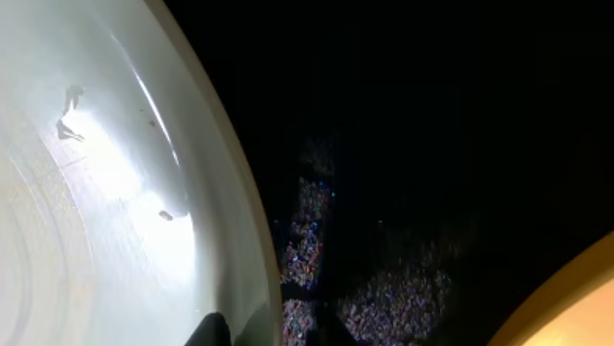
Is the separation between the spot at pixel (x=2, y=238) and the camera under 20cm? Yes.
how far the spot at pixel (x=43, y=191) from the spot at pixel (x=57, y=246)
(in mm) 11mm.
